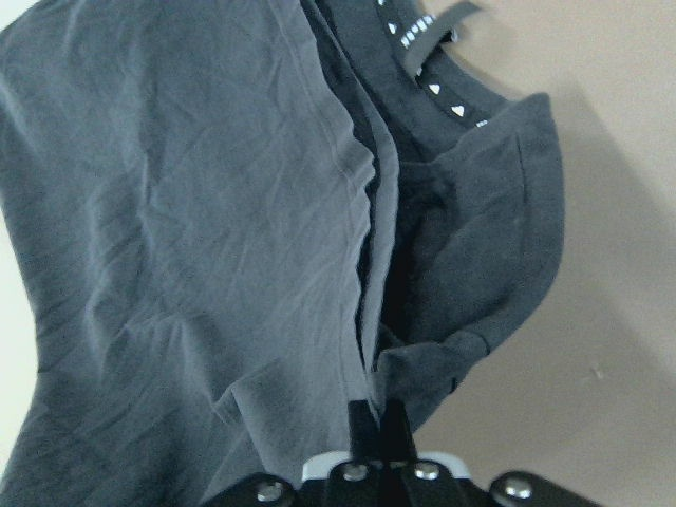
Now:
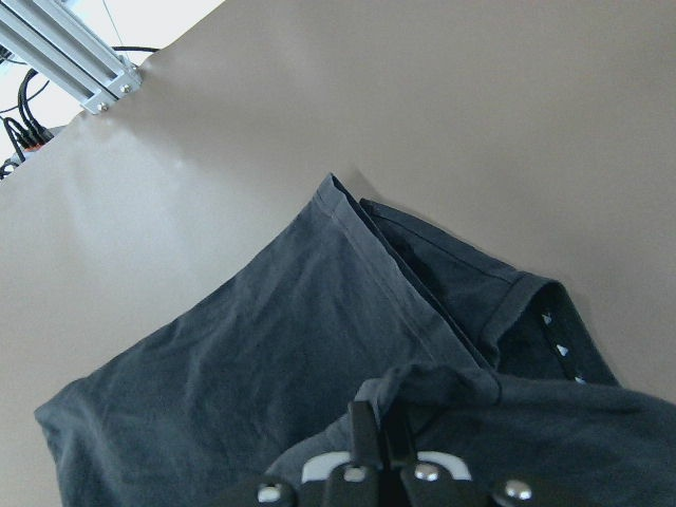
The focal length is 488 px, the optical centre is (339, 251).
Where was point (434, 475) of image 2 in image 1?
on the gripper
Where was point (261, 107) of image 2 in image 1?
out of view
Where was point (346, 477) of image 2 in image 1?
on the gripper
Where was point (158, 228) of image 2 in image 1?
out of view
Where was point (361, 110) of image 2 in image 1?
out of view
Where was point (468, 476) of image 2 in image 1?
on the gripper
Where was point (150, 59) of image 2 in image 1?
out of view
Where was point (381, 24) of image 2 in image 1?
out of view
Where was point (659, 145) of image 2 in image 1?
out of view
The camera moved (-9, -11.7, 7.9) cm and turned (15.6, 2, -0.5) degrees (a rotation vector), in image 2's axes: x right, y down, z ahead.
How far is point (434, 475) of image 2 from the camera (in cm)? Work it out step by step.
Match in image 1: it moves with the camera, so can't triangulate
Depth by eye ≈ 10.4 cm
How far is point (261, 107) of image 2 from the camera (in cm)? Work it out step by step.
Match in image 1: out of view, so can't triangulate
Depth by eye ≈ 47.0 cm
